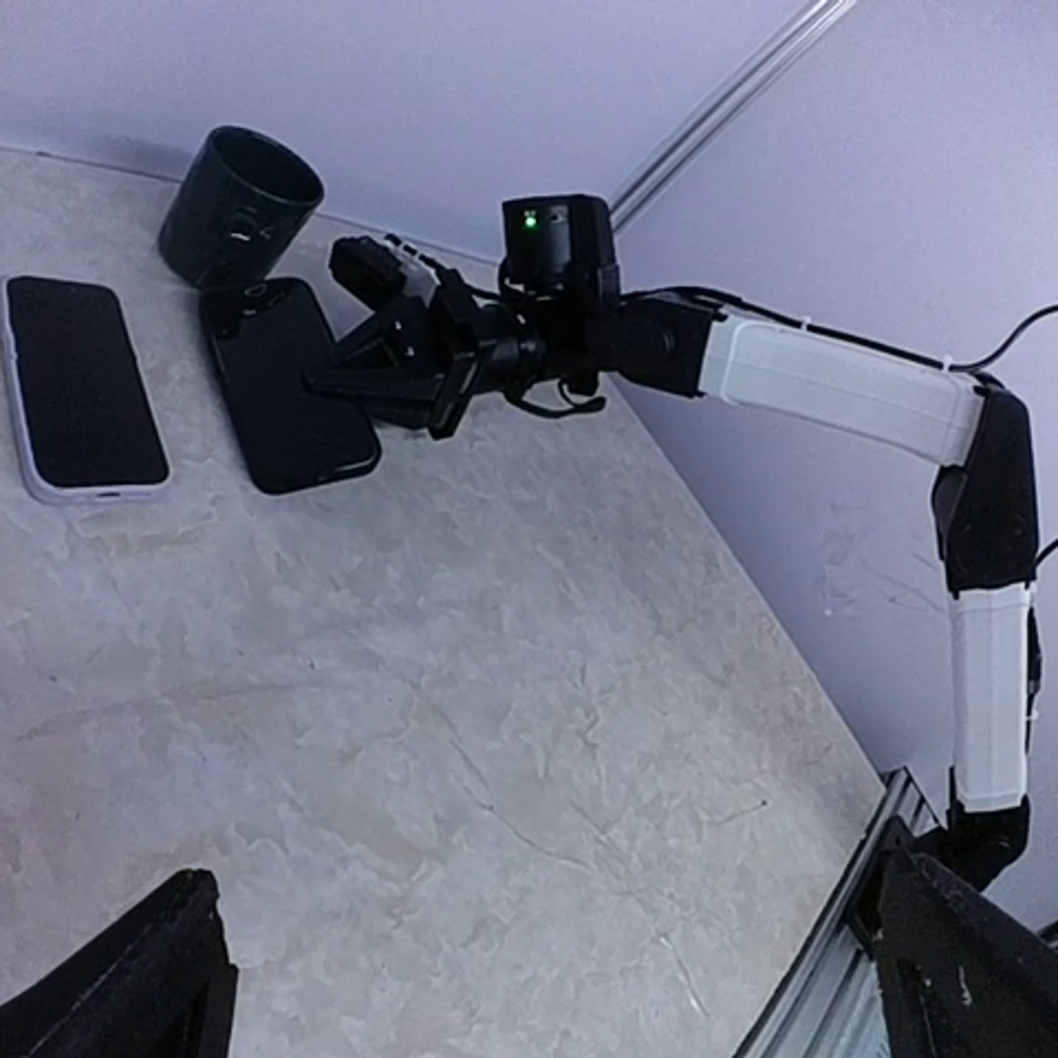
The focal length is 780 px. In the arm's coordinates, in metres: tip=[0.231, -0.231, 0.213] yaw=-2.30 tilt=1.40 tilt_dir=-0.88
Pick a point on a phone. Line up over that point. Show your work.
Phone: at (82, 413)
Spot straight below the gripper: (146, 1057)
Offset right in the image ≈ -0.127 m
Offset up in the image ≈ 0.249 m
Image right, in the arm's axes = (cos(yaw), sin(yaw)) = (cos(-2.30), sin(-2.30)) = (-0.666, -0.746)
Image up, in the arm's axes = (-sin(yaw), cos(yaw)) = (0.746, -0.666)
Move = offset right · image right + offset up · image up = -0.127 · (-0.666, -0.746) + 0.249 · (0.746, -0.666) = (0.270, -0.071) m
Target = tip + move = (0.231, -0.231) + (0.270, -0.071) = (0.501, -0.302) m
Distance to move = √(0.270² + (-0.071)²) = 0.279 m
Lined up before moving (within 0.02 m)? 0.279 ≥ 0.02, so no
